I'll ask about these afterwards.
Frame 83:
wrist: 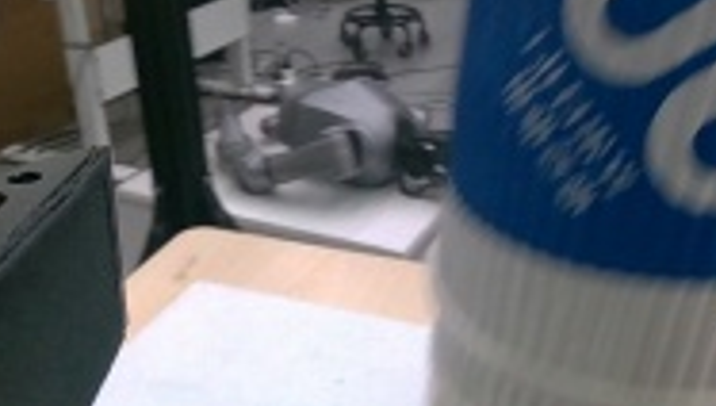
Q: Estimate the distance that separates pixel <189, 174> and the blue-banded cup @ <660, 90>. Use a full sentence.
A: As the crow flies, pixel <189, 174> to the blue-banded cup @ <660, 90> is 4.7ft.
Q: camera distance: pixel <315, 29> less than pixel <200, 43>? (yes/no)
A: No
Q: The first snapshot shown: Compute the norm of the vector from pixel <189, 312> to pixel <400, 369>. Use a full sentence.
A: Between pixel <189, 312> and pixel <400, 369>, the distance is 0.6ft.
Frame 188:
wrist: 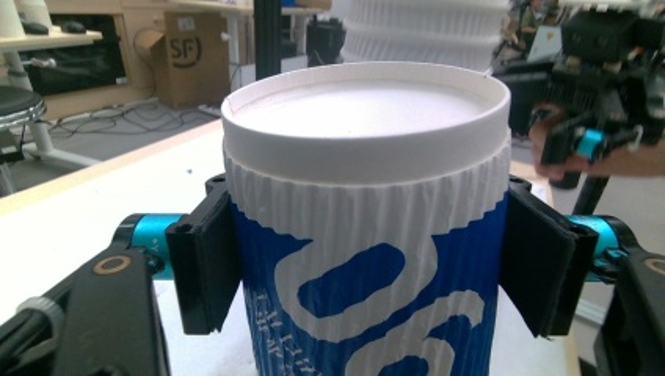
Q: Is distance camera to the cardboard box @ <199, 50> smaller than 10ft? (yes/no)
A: Yes
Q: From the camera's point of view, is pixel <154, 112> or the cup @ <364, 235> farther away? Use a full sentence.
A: Depth comparison of the cup @ <364, 235> and pixel <154, 112>: the farther is pixel <154, 112>.
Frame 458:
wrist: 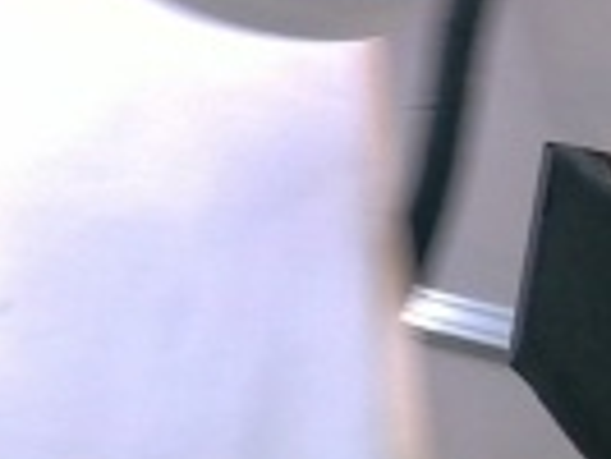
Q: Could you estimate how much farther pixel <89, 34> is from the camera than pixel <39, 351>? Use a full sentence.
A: The camera's distance to pixel <89, 34> is greater than its distance to pixel <39, 351> by 0.6ft.
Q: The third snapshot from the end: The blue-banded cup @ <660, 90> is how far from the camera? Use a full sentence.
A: Judging by eye, the blue-banded cup @ <660, 90> is 0.4ft from the camera.
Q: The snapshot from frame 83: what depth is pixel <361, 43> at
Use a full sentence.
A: The z-distance from the camera to pixel <361, 43> is 12.2ft.
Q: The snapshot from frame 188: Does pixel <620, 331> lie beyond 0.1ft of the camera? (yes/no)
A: Yes
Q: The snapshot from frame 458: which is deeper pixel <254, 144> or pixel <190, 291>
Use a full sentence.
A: Of the pair pixel <254, 144> and pixel <190, 291>, the one farther out is pixel <254, 144>.
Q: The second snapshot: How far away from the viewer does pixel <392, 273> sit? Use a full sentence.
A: In camera coordinates, pixel <392, 273> has a depth of 0.2ft.
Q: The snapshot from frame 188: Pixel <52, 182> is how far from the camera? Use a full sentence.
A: Looking through the camera, pixel <52, 182> is about 1.3ft away.
